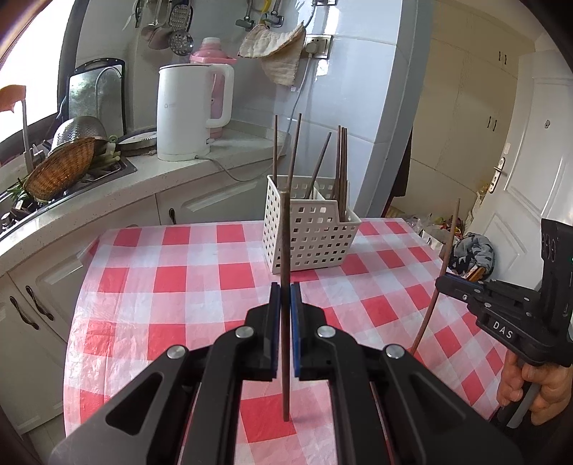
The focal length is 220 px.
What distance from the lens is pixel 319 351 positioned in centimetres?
7.5

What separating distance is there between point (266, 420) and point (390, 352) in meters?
0.22

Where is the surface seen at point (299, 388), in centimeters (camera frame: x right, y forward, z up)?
(1.8, 22.8, -19.1)

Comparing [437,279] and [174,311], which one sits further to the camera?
[174,311]

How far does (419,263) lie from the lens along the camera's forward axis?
18.39 inches

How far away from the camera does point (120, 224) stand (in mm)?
404

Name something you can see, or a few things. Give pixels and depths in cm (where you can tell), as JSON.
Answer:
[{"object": "white kettle", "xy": [185, 110], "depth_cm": 42.6}, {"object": "white perforated utensil basket", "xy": [315, 240], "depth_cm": 35.2}, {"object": "table", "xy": [185, 271], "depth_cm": 34.8}, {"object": "brown chopstick", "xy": [285, 251]}]

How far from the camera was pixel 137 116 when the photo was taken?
608mm

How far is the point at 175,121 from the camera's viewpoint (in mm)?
432

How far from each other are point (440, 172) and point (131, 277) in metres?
2.49

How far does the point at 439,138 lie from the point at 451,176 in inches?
15.84

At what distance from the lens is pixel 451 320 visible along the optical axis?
1.090ft

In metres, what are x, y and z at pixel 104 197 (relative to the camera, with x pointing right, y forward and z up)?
(-0.364, 0.329, 0.077)

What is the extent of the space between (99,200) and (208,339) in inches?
13.64

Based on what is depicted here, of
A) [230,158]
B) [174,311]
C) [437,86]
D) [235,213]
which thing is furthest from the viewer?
[437,86]

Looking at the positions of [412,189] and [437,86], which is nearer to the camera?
[437,86]

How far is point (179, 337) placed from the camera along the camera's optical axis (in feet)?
0.83

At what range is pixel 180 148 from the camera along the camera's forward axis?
0.48 metres
